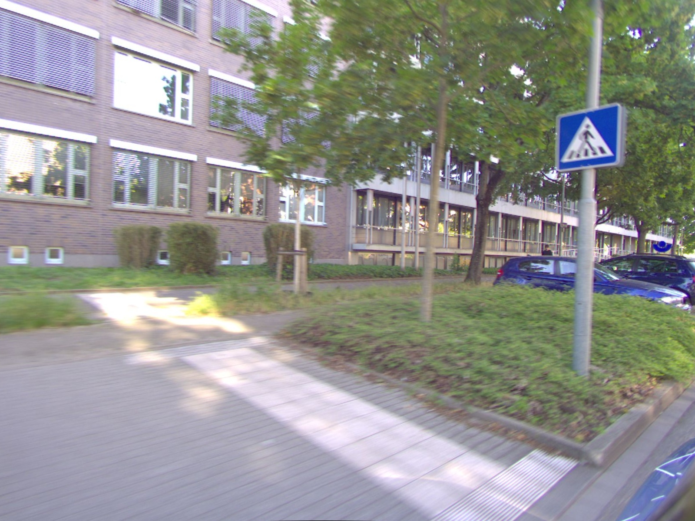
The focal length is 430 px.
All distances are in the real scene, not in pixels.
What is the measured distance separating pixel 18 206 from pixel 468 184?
91.4 feet

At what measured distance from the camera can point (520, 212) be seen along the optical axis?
118 ft

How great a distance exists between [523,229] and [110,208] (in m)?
31.7

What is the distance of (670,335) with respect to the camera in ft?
20.1

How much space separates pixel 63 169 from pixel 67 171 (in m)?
0.22

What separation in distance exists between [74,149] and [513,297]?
14765 mm

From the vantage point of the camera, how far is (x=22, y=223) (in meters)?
13.4

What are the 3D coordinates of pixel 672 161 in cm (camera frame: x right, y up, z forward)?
(1056, 312, 1464)

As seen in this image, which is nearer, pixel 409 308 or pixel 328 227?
pixel 409 308

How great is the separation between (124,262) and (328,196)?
1137cm

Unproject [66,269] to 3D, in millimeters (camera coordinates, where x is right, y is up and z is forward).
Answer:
(-8142, -244, 12045)

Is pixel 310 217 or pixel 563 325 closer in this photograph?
pixel 563 325

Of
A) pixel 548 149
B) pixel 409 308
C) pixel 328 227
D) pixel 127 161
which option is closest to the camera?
pixel 409 308

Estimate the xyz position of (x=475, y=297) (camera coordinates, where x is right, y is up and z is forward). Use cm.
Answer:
(254, -70, 874)

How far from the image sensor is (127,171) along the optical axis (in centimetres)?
1570

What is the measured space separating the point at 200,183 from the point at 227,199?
5774 millimetres

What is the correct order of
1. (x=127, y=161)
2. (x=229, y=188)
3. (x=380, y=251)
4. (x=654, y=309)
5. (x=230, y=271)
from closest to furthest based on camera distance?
(x=654, y=309) < (x=230, y=271) < (x=127, y=161) < (x=229, y=188) < (x=380, y=251)

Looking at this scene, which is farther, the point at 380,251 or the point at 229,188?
the point at 380,251

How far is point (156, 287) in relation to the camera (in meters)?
10.7

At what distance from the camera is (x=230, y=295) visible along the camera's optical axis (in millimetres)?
8343

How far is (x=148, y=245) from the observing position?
14172mm

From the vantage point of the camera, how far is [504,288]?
9852 mm

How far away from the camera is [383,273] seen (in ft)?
58.0
